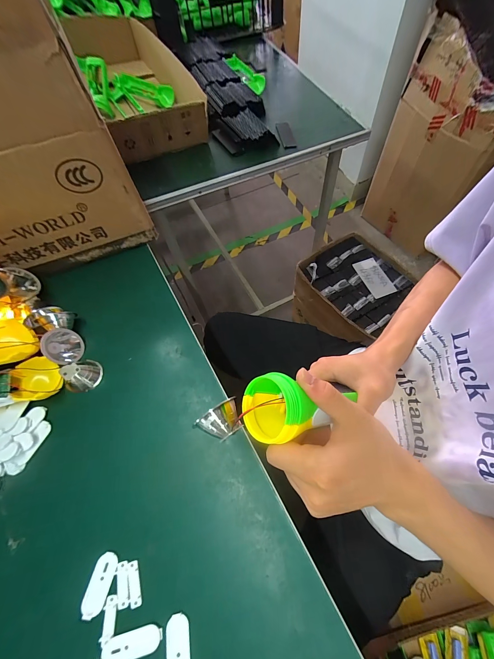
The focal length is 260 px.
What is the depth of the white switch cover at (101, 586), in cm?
24.8
